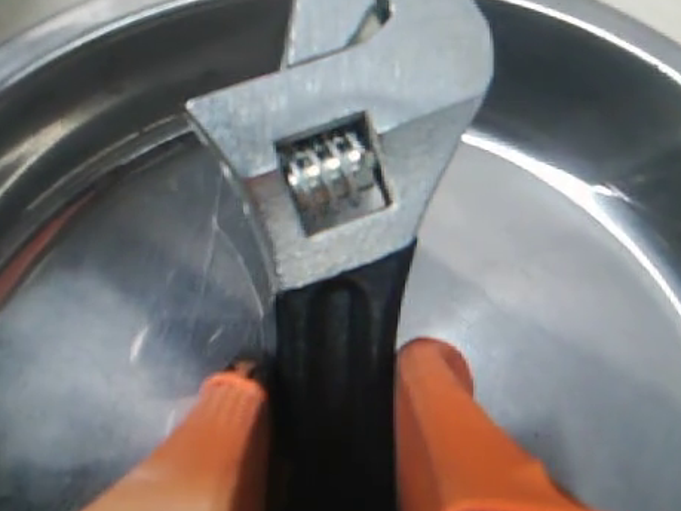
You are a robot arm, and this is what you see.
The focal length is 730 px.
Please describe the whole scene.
An adjustable wrench with a metal head and a black handle is held between two orange gripper fingers. Behind it is a shiny, round metal dish with a raised rim and light reflecting off its surface.
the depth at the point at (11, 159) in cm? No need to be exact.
15
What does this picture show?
It shows orange gripper fingers on either side of an adjustable wrench, over a shiny round metal dish.
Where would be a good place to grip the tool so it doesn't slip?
Around its black handle.
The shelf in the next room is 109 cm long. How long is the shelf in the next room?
The shelf is 109 cm long.
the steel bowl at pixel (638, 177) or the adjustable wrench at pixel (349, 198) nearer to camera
adjustable wrench
